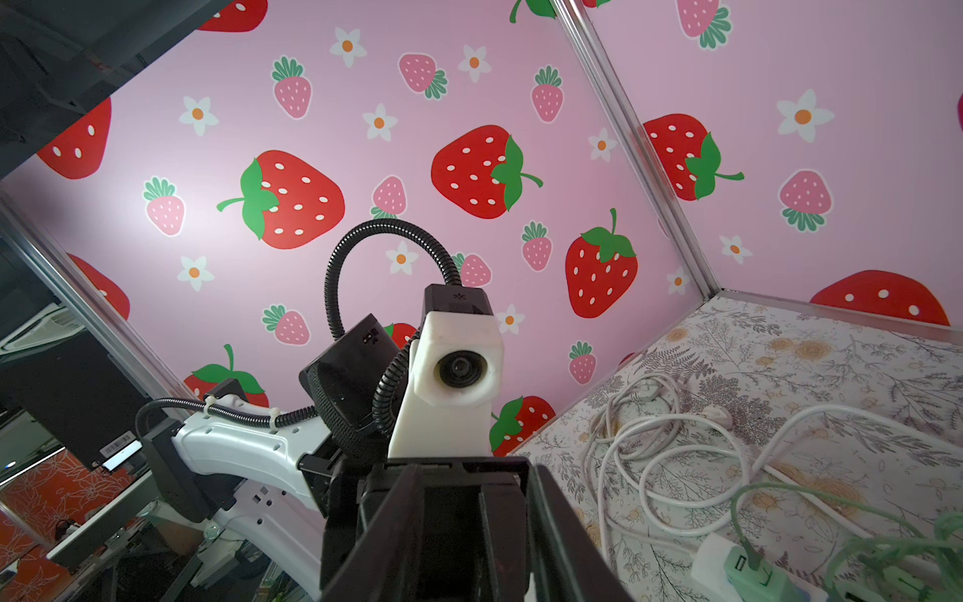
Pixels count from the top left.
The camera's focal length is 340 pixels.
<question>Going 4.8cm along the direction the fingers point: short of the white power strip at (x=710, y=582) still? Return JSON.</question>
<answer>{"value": true}</answer>
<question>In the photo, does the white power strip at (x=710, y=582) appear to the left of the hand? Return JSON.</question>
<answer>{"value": false}</answer>
